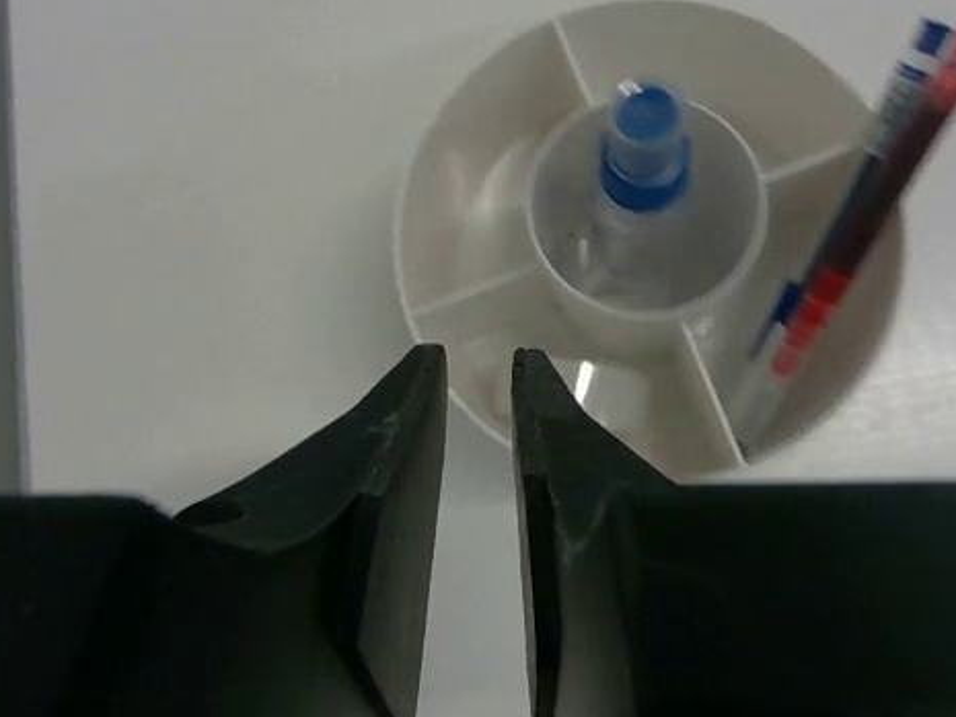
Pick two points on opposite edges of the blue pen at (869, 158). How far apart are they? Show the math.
Actual size ≈ 9.3 cm
Edge pixels: (781, 330), (939, 23)
Apparent size = √((939 − 781)² + (330 − 23)²) = 345 px
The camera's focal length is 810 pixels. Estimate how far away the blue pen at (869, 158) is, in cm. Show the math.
Depth = focal length × actual size ÷ apparent size = 810 × 9.3 ÷ 345 = 21.8 cm
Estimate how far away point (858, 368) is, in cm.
21.7
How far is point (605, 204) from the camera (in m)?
0.210
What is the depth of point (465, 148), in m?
0.258
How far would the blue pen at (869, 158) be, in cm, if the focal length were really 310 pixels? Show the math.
Depth = focal length × actual size ÷ apparent size = 310 × 9.3 ÷ 345 = 8.4 cm
